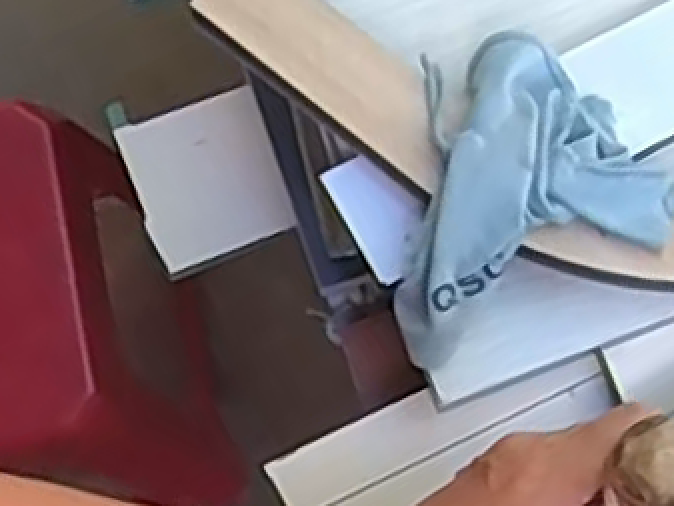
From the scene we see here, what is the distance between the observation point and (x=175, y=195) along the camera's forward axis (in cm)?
70.7

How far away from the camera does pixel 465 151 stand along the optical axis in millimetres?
578

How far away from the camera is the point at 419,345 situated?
1.909 feet

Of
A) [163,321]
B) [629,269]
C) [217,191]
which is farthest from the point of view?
[163,321]

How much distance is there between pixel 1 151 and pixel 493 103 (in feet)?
1.367

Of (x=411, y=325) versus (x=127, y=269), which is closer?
(x=411, y=325)

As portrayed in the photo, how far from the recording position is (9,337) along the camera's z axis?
843 millimetres

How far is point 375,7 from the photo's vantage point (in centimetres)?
67.3

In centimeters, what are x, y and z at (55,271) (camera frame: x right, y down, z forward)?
(-19.5, 1.2, 84.1)

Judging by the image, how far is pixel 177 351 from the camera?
1330 millimetres

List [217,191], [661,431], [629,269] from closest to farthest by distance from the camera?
[661,431] → [629,269] → [217,191]

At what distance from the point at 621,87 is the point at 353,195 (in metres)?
0.159

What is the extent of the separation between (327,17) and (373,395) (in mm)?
203

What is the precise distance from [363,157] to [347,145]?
1.1 cm

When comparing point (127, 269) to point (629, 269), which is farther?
point (127, 269)

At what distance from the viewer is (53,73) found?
1396mm

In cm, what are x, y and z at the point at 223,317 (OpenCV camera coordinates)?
(-12.5, 7.1, 132.2)

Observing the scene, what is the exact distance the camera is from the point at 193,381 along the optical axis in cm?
133.4

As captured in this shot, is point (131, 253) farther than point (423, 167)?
Yes

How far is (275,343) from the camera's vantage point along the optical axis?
131.9cm

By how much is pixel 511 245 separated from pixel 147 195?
239 mm

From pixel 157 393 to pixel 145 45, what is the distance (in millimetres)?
401

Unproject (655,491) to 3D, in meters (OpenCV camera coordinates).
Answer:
(0.093, 0.070, 0.339)
